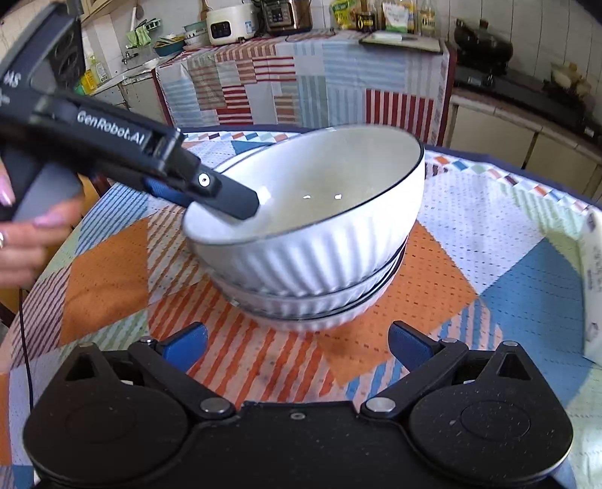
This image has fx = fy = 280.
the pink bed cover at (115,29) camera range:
Not in this picture
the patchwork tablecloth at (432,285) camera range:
20.0 centimeters
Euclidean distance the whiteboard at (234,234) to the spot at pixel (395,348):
Whiteboard not found
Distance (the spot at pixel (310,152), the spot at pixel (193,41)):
155.7 centimeters
